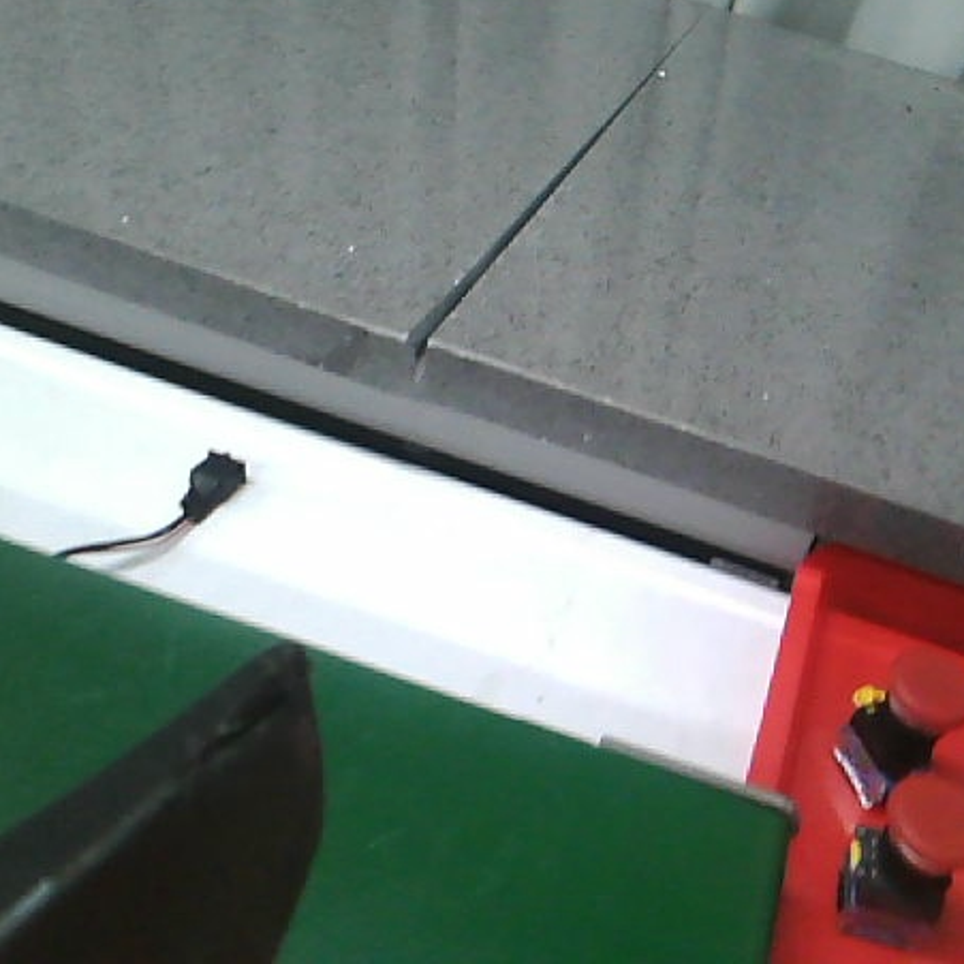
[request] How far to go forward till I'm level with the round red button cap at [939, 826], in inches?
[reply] 9in
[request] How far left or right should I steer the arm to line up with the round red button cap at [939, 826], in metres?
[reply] 0.11m right
